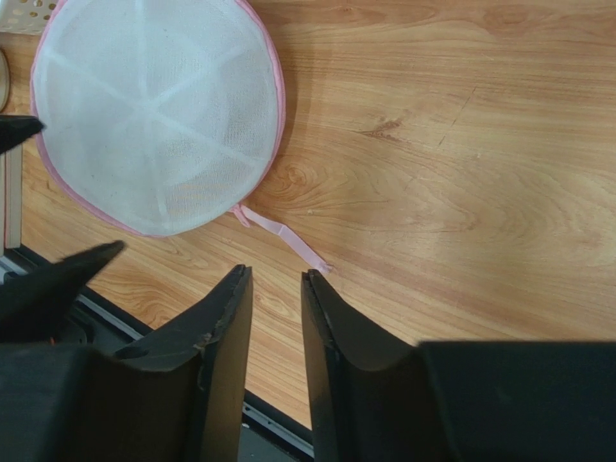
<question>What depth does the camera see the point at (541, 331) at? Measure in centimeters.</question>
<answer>20.5</answer>
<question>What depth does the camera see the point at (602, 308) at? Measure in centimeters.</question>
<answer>19.2</answer>
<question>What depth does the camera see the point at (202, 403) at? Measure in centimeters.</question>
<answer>6.5</answer>
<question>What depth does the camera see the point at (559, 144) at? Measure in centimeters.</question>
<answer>19.4</answer>
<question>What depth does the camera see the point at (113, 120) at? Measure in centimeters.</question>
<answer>23.2</answer>
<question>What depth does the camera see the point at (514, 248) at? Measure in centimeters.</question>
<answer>20.8</answer>
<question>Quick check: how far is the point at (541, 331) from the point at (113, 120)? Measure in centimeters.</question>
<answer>25.2</answer>
